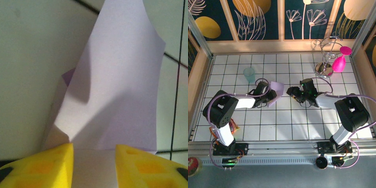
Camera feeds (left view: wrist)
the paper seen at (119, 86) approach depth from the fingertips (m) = 0.04
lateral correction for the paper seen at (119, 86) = right
